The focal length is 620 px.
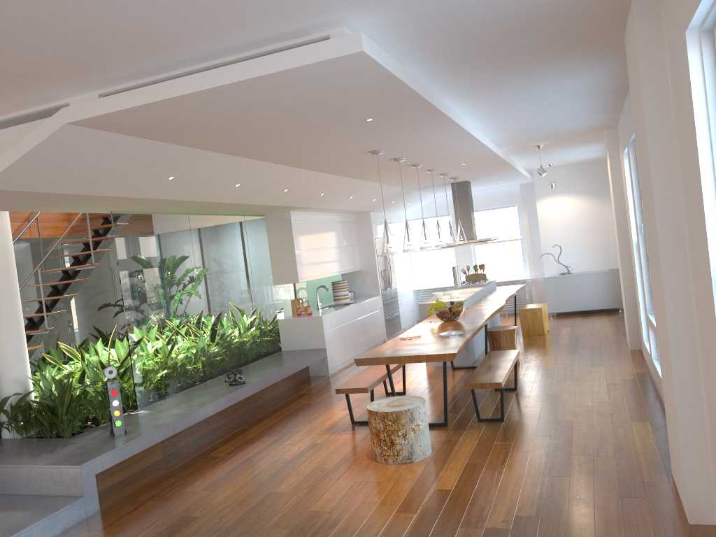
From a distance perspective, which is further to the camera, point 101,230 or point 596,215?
point 596,215

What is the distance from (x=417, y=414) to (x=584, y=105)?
3.33m

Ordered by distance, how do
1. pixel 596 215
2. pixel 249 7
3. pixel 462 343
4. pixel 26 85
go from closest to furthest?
pixel 249 7 < pixel 26 85 < pixel 462 343 < pixel 596 215

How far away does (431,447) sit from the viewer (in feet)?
15.7

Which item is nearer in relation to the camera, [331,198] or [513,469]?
[513,469]

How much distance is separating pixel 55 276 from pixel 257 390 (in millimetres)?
3504

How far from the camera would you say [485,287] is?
376 inches

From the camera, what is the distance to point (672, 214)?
3.14m

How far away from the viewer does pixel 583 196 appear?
11357mm

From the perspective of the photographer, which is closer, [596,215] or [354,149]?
[354,149]

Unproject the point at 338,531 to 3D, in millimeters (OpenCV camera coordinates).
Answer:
(-117, 1535, 3626)

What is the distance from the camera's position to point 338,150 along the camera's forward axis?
18.2ft

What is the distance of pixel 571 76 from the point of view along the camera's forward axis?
461cm

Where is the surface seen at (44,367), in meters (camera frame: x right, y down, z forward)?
(-3.40, 1.07, 6.73)

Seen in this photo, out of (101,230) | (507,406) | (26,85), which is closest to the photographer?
(26,85)

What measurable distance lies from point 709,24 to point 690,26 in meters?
0.06

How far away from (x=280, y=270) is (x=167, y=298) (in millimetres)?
2285

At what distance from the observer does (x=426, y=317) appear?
807 centimetres

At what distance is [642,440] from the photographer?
176 inches

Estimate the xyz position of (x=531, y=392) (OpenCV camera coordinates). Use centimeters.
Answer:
(173, 124, 619)

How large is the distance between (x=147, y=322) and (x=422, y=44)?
13.2 ft

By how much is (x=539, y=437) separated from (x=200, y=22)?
3.82 meters

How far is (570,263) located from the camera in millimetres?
11512
